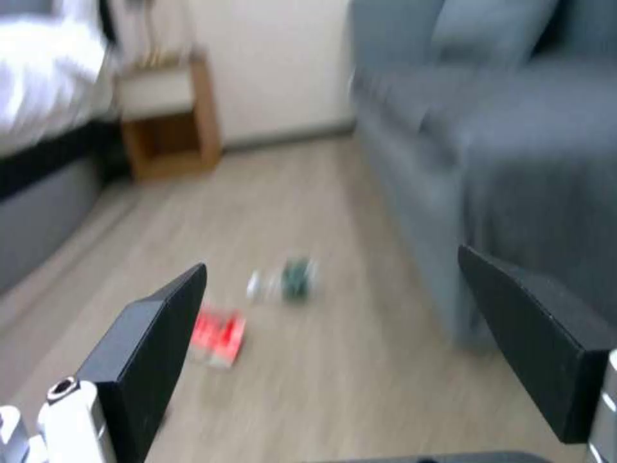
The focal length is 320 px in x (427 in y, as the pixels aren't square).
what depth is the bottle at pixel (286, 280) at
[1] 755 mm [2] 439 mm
[1]
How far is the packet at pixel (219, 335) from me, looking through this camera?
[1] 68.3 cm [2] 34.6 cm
[1]
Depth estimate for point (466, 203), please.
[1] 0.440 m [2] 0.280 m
[1]
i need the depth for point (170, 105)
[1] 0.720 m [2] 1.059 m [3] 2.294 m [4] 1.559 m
[4]
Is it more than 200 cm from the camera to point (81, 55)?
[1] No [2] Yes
[1]
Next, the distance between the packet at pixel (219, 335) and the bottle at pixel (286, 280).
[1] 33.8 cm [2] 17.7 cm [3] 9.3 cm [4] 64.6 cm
[2]
